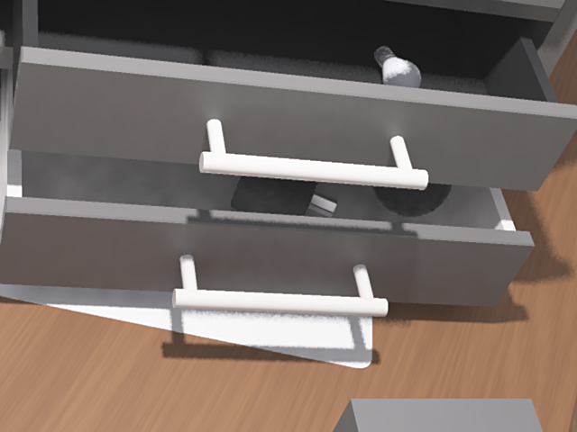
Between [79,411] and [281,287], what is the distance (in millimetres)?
147

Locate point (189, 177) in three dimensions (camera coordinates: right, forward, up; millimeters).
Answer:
(-66, 779, 26)

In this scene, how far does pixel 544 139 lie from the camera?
2.284ft

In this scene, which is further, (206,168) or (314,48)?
(314,48)

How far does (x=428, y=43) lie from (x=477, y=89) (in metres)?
0.050

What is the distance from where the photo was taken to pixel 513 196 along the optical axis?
0.889 meters

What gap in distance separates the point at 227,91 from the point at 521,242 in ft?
0.730

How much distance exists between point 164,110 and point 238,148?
54 mm

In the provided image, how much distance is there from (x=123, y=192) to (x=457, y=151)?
0.715ft

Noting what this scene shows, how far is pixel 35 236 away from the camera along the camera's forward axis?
0.654 metres

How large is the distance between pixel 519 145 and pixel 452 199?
0.137 m

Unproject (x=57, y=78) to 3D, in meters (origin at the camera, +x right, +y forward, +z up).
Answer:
(-0.120, 0.603, 0.071)

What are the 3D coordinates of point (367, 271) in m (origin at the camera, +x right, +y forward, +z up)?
(0.049, 0.725, -0.035)

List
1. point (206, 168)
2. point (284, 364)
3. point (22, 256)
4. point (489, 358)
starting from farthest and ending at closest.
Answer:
point (489, 358), point (284, 364), point (22, 256), point (206, 168)

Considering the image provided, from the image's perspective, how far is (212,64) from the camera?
28.69 inches

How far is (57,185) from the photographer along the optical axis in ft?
2.436

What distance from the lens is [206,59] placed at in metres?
0.730

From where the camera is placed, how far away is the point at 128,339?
27.70 inches

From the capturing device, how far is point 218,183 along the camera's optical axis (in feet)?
2.569

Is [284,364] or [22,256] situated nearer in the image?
[22,256]

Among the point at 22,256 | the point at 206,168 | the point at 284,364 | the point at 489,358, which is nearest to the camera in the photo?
the point at 206,168

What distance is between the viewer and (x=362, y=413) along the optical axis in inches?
25.36
